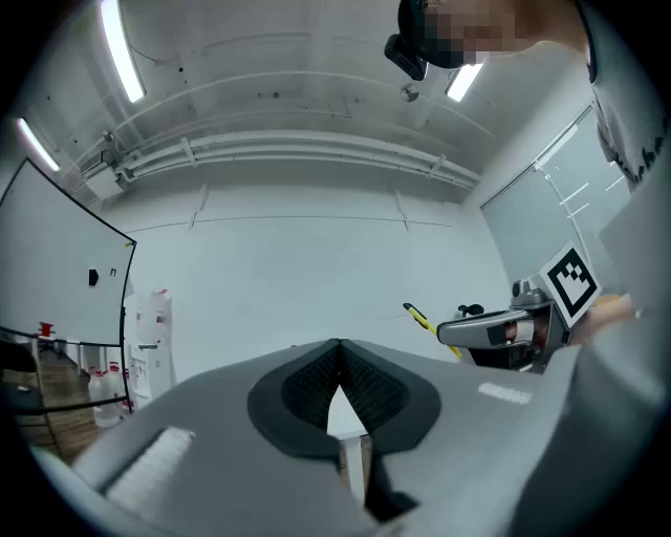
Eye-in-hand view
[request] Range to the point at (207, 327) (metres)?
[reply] 1.068
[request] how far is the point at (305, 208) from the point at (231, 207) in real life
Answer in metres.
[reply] 0.823
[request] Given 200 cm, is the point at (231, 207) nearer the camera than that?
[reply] Yes
